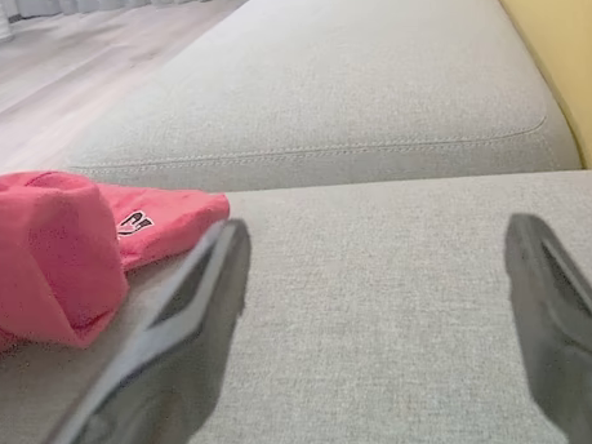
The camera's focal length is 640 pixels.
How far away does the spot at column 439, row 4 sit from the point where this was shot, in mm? 1019 mm, roughly.
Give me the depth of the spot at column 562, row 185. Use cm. 39.3 cm from the camera.
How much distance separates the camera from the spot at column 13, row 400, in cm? The camera is 28.7 cm from the spot at column 13, row 400.
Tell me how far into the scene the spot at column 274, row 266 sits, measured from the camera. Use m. Close to 0.346 m.
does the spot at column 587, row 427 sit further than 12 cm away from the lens no
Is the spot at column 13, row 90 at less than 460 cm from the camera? yes
